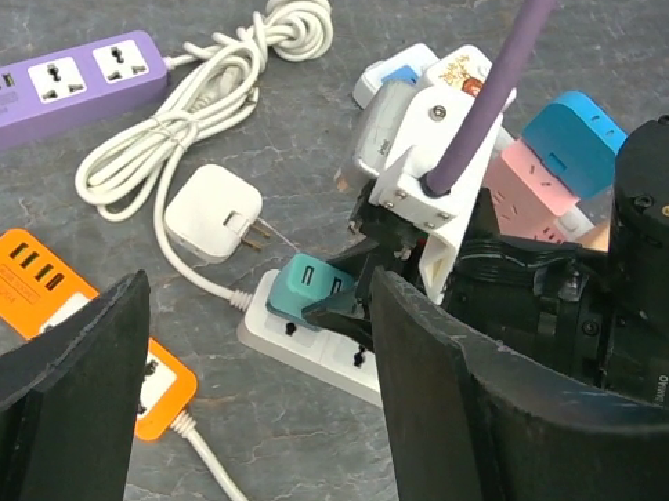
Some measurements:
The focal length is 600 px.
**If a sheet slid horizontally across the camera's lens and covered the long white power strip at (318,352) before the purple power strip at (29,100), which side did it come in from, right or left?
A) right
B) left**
A)

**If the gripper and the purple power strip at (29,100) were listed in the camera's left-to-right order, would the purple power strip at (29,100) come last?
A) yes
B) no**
B)

